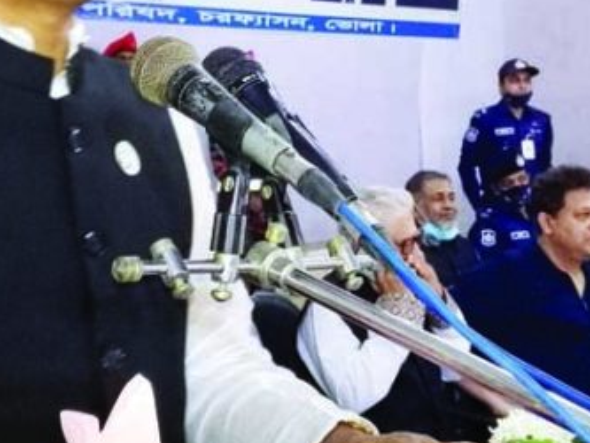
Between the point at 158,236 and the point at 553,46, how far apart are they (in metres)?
7.66

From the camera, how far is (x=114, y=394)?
4.75ft

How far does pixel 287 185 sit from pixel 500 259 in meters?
2.92

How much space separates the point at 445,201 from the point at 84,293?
448cm

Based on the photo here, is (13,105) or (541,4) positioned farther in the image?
(541,4)

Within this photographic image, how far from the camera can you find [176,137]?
5.43 feet

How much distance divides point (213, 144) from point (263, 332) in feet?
7.27

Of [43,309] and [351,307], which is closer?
[351,307]

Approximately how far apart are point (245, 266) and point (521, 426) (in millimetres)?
947

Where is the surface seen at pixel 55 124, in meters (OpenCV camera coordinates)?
(-0.27, -0.11, 1.51)

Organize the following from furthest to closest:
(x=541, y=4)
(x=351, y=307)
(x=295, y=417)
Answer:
(x=541, y=4) → (x=295, y=417) → (x=351, y=307)

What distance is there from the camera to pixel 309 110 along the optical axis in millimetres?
6829

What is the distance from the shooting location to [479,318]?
3.81 meters

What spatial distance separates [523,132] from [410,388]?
4463 mm

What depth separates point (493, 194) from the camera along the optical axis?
7545 mm

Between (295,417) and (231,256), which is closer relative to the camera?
(231,256)

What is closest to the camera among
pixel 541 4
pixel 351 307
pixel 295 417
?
pixel 351 307

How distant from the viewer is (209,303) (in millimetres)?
1591

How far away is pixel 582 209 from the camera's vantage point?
3.63 meters

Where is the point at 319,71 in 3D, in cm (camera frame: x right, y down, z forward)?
(13, -77, 684)

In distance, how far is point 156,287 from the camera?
1.50 metres

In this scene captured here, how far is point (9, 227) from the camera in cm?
143

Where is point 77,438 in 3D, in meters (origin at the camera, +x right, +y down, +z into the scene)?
(-0.15, 0.15, 0.95)
